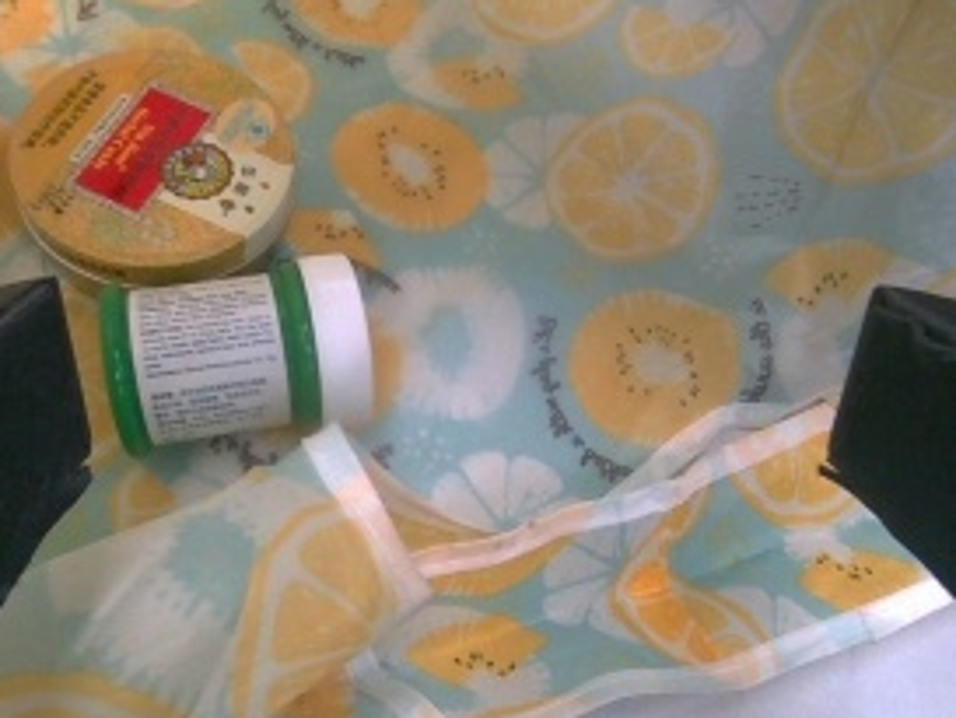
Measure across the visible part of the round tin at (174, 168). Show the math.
True size ≈ 7.0 cm
Endpoints: (8, 168), (292, 168)
Apparent size = 292 - 8 = 284 px
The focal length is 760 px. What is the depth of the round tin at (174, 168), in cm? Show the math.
Distance from the camera = focal length · true size / apparent size = 760 · 7.0 / 284 = 18.7 cm
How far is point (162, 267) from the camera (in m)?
0.181
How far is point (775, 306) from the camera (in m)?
0.204
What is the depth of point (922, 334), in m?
0.077
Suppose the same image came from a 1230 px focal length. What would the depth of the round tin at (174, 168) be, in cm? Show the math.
Distance from the camera = focal length · true size / apparent size = 1230 · 7.0 / 284 = 30.3 cm
